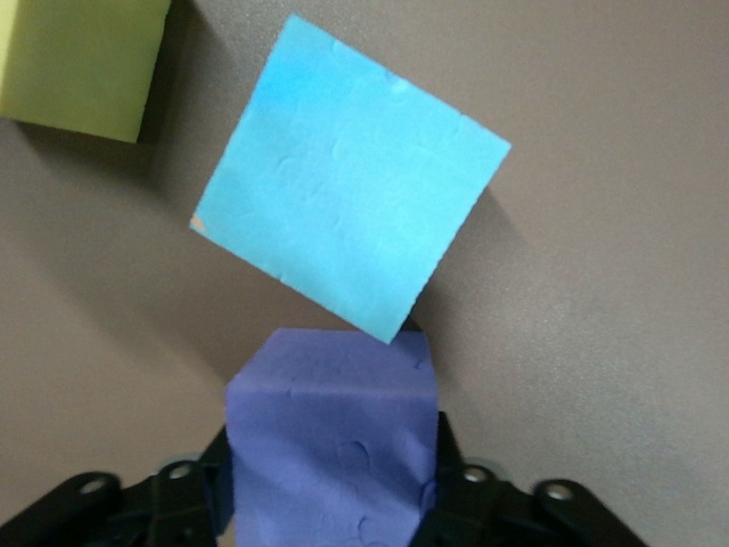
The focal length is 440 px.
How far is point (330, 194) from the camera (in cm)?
10.9
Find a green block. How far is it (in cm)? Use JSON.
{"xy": [76, 57], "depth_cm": 13.0}
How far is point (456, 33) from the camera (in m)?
0.155
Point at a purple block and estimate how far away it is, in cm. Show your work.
Pixel: (333, 409)
Opposite edges: (229, 438), (435, 438)
Apparent span = 435 - 229 = 206 px
Real span: about 6.0 cm
Depth = focal length * real span / apparent span = 440 * 6.0 / 206 = 12.8 cm
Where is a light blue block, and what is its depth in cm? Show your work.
Pixel: (350, 176)
Opposite edges: (240, 120), (449, 243)
Apparent span = sqrt((449 - 240)^2 + (243 - 120)^2) = 243 px
Real span: about 6.0 cm
Depth = focal length * real span / apparent span = 440 * 6.0 / 243 = 10.9 cm
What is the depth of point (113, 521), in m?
0.102
